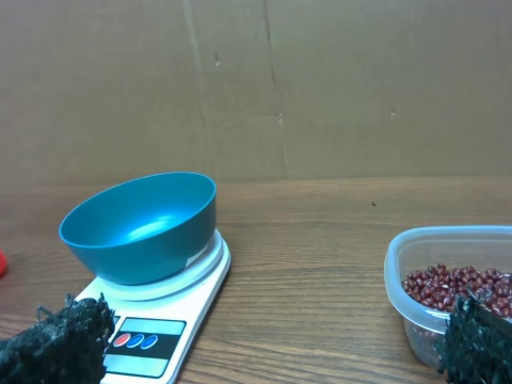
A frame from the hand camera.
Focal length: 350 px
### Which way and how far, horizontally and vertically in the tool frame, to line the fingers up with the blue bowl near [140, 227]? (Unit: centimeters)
18.7 cm to the left; 15.8 cm down.

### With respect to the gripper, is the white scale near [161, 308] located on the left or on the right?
Left.

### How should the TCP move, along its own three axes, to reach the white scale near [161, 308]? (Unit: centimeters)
12.2 cm to the left; 17.8 cm down; 19.0 cm forward.

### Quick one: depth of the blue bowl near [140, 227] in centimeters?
44.6 cm.

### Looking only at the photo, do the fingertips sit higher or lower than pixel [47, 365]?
Higher.

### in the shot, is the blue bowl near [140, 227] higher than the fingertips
Yes.

